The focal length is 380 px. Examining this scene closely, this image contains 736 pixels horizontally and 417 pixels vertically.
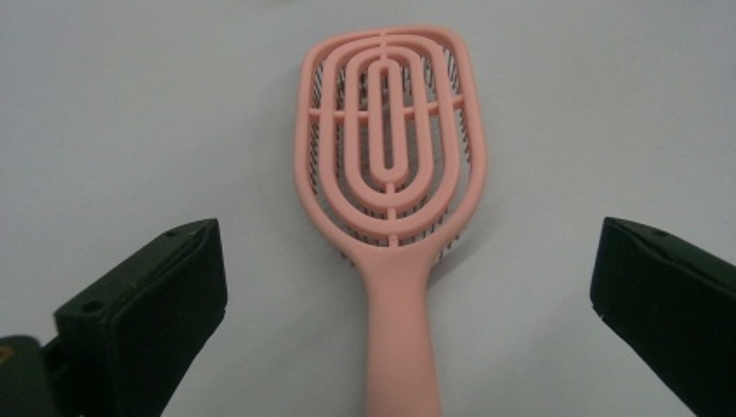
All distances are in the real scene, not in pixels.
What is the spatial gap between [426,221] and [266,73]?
0.418 feet

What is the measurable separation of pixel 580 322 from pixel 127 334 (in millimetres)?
159

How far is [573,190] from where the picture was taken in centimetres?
18.1

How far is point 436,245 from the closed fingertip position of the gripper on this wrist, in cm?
2.9

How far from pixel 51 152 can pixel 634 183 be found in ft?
0.925

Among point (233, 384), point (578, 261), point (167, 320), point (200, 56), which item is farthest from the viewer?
point (200, 56)

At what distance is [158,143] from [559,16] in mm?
245

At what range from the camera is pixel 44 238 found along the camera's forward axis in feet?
0.521

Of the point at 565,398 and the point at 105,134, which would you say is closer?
the point at 565,398

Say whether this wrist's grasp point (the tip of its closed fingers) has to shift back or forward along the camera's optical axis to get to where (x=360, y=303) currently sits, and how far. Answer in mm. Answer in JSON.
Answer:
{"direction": "forward", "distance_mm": 40}

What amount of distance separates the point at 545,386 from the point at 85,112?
0.800 ft

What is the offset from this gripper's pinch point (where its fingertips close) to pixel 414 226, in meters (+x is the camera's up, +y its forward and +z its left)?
(0.001, 0.024, -0.007)

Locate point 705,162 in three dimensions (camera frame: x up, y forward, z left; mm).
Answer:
(24, 192, -173)

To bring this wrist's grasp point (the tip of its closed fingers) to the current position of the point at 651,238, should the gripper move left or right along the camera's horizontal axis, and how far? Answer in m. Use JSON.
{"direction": "right", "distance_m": 0.048}

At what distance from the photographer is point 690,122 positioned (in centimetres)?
20.2

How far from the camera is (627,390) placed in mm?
143

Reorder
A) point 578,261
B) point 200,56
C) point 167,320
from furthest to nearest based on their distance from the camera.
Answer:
1. point 200,56
2. point 578,261
3. point 167,320

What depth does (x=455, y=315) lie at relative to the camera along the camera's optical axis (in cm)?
15.3

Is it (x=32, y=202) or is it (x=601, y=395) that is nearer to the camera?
(x=601, y=395)

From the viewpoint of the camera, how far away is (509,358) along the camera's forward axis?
14.7cm

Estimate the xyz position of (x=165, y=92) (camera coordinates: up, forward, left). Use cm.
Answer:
(6.0, 19.5, 10.6)

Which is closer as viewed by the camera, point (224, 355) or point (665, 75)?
point (224, 355)

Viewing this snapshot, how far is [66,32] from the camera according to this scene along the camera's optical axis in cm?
21.0

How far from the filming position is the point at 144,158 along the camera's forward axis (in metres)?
0.177

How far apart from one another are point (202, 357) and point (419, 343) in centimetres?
8.4

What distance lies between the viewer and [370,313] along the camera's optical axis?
0.125 m

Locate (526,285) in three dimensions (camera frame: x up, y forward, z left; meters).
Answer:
(-0.033, 0.160, -0.067)
